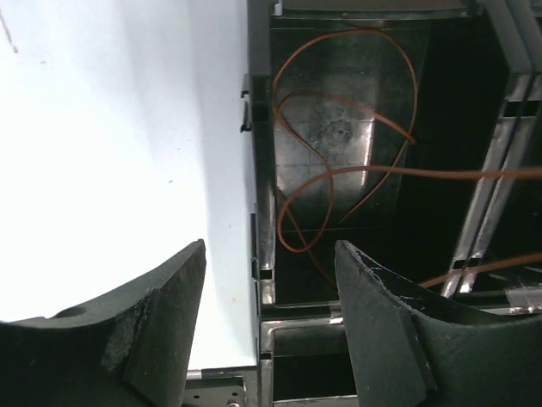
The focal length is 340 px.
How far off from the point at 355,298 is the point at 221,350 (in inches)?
10.32

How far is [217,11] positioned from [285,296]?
0.172 m

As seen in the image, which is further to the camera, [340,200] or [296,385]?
[296,385]

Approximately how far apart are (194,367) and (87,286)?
0.463ft

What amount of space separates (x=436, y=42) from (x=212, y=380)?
1.193 ft

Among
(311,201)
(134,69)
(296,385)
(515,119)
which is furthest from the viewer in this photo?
(296,385)

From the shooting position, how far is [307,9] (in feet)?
0.515

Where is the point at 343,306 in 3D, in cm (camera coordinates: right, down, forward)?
(2.9, 4.2, 13.5)

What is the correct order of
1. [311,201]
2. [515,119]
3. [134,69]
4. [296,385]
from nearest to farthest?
[515,119], [134,69], [311,201], [296,385]

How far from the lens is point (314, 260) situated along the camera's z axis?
236 millimetres

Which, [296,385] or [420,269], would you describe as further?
[296,385]

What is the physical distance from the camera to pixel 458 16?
0.159 metres

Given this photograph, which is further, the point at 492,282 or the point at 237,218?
the point at 237,218

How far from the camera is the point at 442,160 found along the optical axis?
19.6 centimetres

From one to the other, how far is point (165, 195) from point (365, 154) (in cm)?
14.7

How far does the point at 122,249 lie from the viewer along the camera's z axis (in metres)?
0.267

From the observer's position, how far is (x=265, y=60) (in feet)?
0.460

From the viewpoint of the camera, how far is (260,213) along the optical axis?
0.559ft

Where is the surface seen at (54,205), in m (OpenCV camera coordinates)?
(-0.158, 0.001, 0.245)

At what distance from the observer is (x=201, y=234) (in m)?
0.265

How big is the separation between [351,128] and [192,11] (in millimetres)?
122

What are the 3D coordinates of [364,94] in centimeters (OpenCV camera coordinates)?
(6.1, -7.1, 21.8)

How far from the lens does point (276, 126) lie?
224 millimetres
